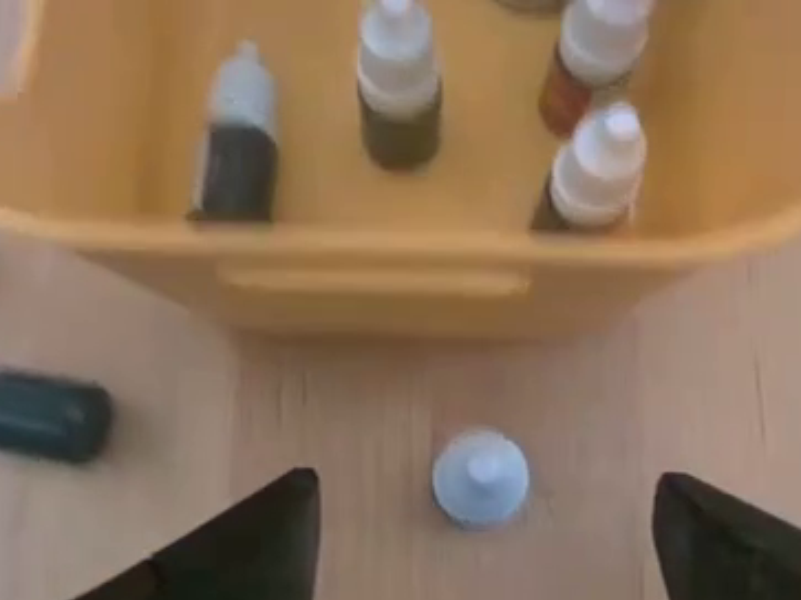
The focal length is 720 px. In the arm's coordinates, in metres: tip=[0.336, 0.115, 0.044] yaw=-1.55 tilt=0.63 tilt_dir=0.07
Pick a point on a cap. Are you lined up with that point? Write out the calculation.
Cap: pixel (479, 466)
Spot straight below the gripper: (487, 530)
Error right in the picture ~ -0.002 m
Error up in the picture ~ 0.011 m
Picture right, in the arm's axes = (cos(yaw), sin(yaw)) = (cos(-1.55), sin(-1.55)) = (0.021, -1.000)
Picture up, in the arm's axes = (-sin(yaw), cos(yaw)) = (1.000, 0.021)
Move = error right * picture right + error up * picture up = -0.002 * (0.021, -1.000) + 0.011 * (1.000, 0.021) = (0.011, 0.002) m
Goal = tip + move = (0.336, 0.115) + (0.011, 0.002) = (0.347, 0.117) m
Distance to move = sqrt(0.011**2 + 0.002**2) = 0.011 m
Lined up (within 0.02 m)? 0.011 < 0.02, so yes
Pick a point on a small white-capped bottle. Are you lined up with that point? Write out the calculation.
Small white-capped bottle: pixel (596, 168)
Spot straight below the gripper: (487, 530)
Error right in the picture ~ 0.020 m
Error up in the picture ~ 0.066 m
Picture right, in the arm's axes = (cos(yaw), sin(yaw)) = (cos(-1.55), sin(-1.55)) = (0.021, -1.000)
Picture up, in the arm's axes = (-sin(yaw), cos(yaw)) = (1.000, 0.021)
Move = error right * picture right + error up * picture up = 0.020 * (0.021, -1.000) + 0.066 * (1.000, 0.021) = (0.066, -0.019) m
Goal = tip + move = (0.336, 0.115) + (0.066, -0.019) = (0.402, 0.096) m
Distance to move = sqrt(0.066**2 + (-0.019)**2) = 0.069 m
Lined up (within 0.02 m)? 0.069 >= 0.02, so no
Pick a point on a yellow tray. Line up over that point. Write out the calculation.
Yellow tray: pixel (773, 78)
Spot straight below the gripper: (487, 530)
Error right in the picture ~ 0.049 m
Error up in the picture ~ 0.074 m
Picture right, in the arm's axes = (cos(yaw), sin(yaw)) = (cos(-1.55), sin(-1.55)) = (0.021, -1.000)
Picture up, in the arm's axes = (-sin(yaw), cos(yaw)) = (1.000, 0.021)
Move = error right * picture right + error up * picture up = 0.049 * (0.021, -1.000) + 0.074 * (1.000, 0.021) = (0.075, -0.047) m
Goal = tip + move = (0.336, 0.115) + (0.075, -0.047) = (0.411, 0.068) m
Distance to move = sqrt(0.075**2 + (-0.047)**2) = 0.089 m
Lined up to begin with (within 0.02 m)? 0.089 >= 0.02, so no
